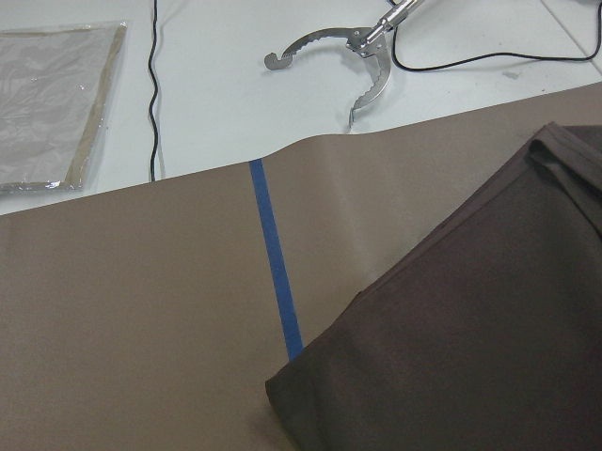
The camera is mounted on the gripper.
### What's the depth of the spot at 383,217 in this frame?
Its depth is about 31.2 cm.

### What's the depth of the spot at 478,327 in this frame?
Its depth is about 26.0 cm.

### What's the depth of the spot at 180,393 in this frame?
Its depth is about 26.3 cm.

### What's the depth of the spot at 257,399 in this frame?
Its depth is about 25.9 cm.

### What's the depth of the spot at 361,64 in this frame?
Its depth is about 54.0 cm.

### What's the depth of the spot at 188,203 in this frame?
Its depth is about 33.0 cm.

